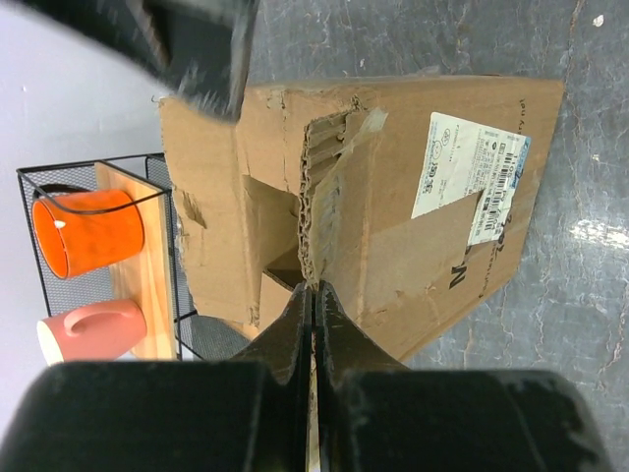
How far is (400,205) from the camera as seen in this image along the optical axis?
7.21 inches

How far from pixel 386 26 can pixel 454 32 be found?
7.0 cm

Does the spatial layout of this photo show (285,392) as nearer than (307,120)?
Yes

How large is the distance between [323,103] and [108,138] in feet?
1.786

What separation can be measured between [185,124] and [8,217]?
0.446m

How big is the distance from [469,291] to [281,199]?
153 mm

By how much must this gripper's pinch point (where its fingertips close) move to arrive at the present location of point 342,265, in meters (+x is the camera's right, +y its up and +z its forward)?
(0.011, 0.007, 0.010)

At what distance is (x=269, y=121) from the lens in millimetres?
191

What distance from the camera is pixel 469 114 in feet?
0.669

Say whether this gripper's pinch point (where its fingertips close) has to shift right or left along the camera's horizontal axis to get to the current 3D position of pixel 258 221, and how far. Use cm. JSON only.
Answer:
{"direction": "left", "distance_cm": 3.8}

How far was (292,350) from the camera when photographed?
0.082m

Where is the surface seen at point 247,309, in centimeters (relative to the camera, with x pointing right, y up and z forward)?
(-5.3, -5.2, 28.0)

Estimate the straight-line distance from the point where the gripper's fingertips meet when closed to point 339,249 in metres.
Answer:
0.017

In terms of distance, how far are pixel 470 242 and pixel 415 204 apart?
0.084 m

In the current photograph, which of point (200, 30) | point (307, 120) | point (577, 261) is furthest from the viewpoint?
point (577, 261)

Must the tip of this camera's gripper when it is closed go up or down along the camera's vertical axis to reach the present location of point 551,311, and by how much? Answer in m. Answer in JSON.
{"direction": "down", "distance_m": 0.049}

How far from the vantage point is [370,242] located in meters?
0.173

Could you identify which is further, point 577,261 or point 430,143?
point 577,261

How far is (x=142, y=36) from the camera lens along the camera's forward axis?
10.7 cm

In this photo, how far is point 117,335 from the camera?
47.7 centimetres

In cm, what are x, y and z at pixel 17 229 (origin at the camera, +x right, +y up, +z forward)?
(-42.0, 1.1, 52.7)

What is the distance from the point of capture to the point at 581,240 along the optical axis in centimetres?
32.0

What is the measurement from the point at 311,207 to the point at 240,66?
0.157ft

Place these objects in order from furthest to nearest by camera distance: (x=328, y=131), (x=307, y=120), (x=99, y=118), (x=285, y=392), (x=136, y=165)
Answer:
(x=99, y=118) > (x=136, y=165) > (x=307, y=120) > (x=328, y=131) > (x=285, y=392)

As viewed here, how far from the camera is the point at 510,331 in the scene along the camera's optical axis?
1.240ft

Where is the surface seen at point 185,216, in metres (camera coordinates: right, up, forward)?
(-0.091, 0.014, 0.259)

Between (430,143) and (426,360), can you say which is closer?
(430,143)
